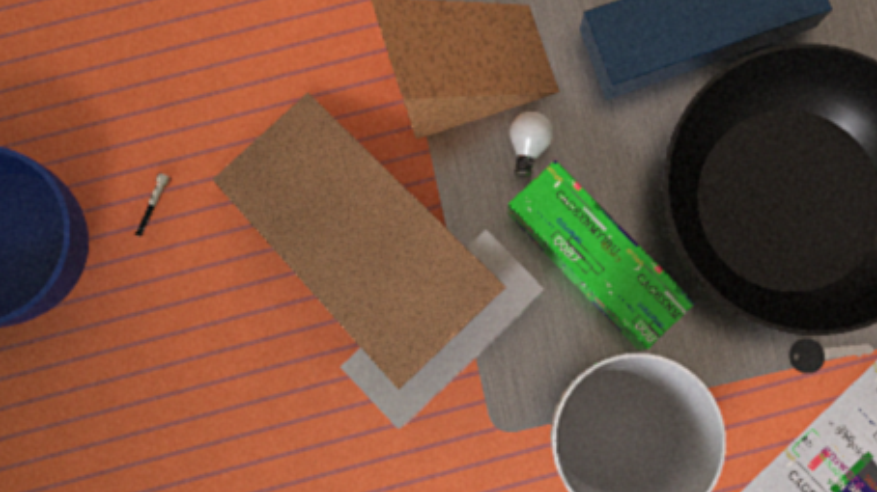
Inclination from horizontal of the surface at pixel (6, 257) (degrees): 0
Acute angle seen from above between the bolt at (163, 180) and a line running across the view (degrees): 67
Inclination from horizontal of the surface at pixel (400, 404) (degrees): 0
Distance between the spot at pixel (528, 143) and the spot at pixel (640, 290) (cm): 11.4
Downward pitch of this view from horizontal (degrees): 83
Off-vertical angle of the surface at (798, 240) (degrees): 90
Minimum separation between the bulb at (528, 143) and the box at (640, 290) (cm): 0.5
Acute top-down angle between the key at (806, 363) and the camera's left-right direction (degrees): 4
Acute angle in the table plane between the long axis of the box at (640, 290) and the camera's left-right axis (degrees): 47
